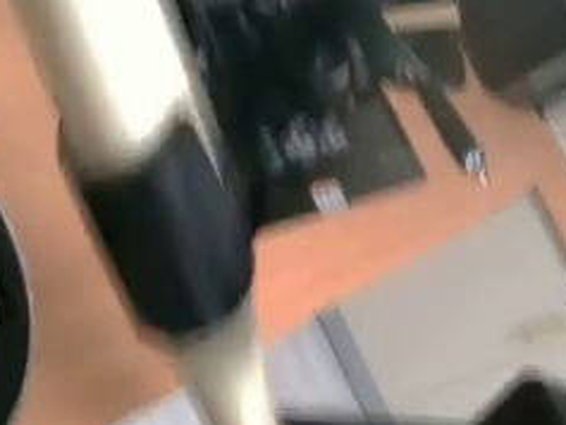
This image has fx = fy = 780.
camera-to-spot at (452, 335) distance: 194 centimetres.
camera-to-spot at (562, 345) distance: 182 centimetres.
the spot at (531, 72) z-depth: 163 centimetres.
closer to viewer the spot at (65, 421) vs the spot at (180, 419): The spot at (65, 421).
